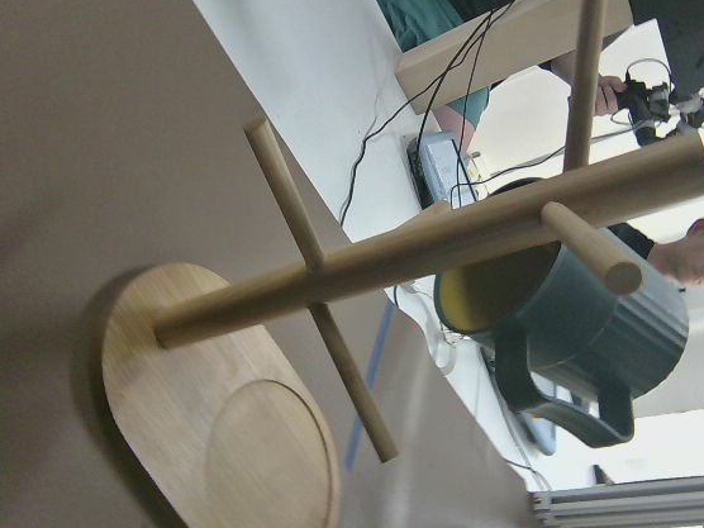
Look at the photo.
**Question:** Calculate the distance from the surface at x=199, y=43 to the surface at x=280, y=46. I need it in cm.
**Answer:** ~33.2 centimeters

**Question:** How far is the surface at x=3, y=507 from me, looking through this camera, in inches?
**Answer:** Roughly 9.7 inches.

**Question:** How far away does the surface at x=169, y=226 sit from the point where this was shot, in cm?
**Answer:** 38.0 centimeters from the camera.

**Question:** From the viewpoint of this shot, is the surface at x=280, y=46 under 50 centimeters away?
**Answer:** no

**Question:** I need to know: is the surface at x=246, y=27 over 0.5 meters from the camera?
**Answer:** yes

